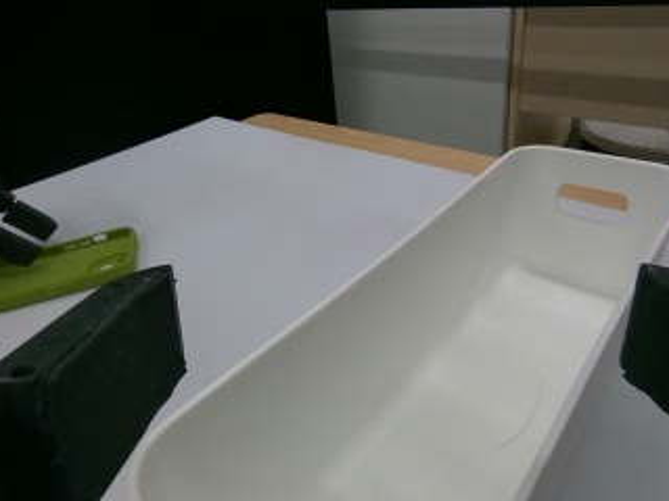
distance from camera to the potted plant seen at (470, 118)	Not in this picture
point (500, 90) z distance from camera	1.423 meters
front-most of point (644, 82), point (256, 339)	Point (256, 339)
